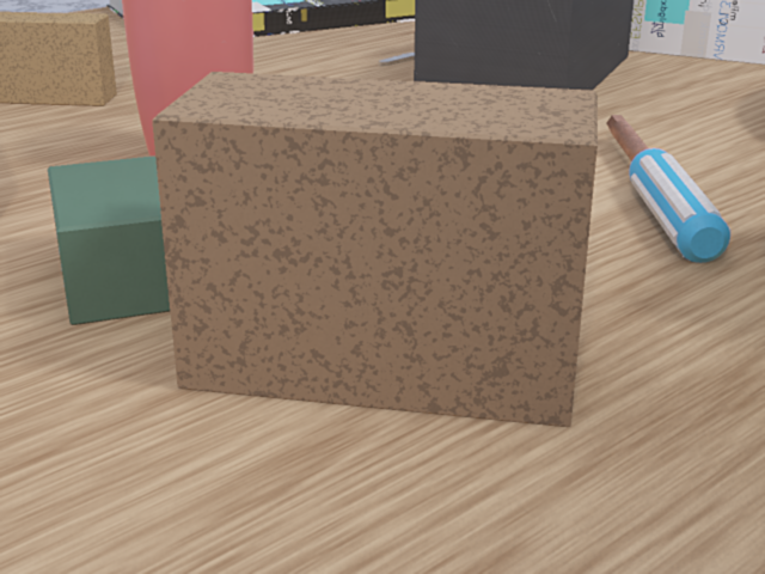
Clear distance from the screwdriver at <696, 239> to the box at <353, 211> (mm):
69
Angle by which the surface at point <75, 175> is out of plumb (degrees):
90
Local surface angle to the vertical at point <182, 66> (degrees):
2
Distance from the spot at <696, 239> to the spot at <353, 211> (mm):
143
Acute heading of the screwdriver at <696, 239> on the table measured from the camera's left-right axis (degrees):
88
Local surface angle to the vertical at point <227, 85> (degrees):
90
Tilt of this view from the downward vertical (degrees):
64
